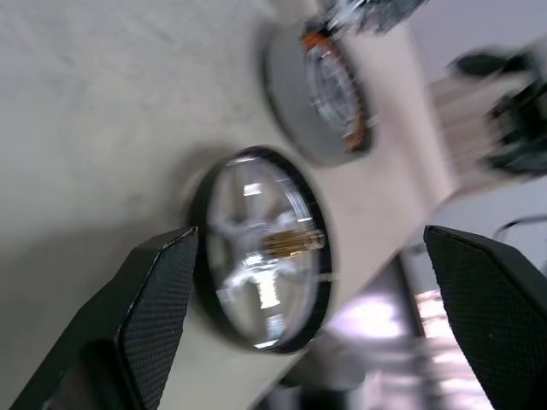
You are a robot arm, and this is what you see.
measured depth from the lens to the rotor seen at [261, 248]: 15.6 cm.
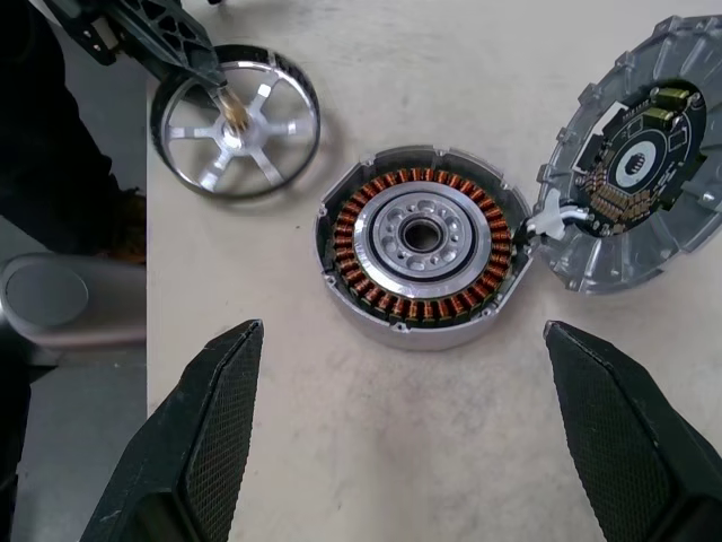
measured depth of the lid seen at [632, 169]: 14.5 cm.
